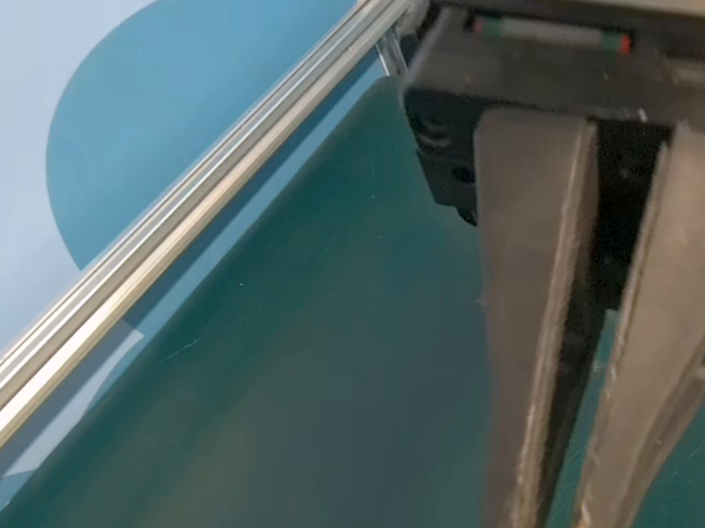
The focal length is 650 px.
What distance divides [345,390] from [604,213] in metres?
0.382

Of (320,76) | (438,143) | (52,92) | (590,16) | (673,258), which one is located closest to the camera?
(673,258)

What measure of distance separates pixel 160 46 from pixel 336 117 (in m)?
0.189

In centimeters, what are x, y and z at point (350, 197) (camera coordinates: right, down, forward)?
(0.5, -5.7, 64.4)

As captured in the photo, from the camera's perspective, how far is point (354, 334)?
1.709ft

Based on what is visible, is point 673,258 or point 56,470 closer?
point 673,258

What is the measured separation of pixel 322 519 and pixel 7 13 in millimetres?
377

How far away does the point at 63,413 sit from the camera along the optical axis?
57.3 cm

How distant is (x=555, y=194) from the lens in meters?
0.111

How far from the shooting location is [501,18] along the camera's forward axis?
0.132 metres

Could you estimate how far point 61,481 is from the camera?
21.55 inches

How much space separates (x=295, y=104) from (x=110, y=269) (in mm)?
207

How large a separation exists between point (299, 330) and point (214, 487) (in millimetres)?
124

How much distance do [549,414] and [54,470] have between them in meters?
0.522

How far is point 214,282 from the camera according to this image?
2.097 feet

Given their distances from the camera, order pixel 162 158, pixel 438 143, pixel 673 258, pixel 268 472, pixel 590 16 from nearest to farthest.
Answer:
1. pixel 673 258
2. pixel 590 16
3. pixel 438 143
4. pixel 268 472
5. pixel 162 158

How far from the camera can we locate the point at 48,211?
0.563 metres

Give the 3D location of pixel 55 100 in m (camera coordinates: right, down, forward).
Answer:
(-0.197, -0.109, 0.556)

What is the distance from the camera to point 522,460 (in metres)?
0.105

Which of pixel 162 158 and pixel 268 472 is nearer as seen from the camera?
pixel 268 472

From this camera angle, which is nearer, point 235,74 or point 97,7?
point 97,7

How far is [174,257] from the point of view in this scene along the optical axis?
584 millimetres

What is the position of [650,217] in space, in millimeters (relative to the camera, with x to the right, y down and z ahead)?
(49, -7, 99)
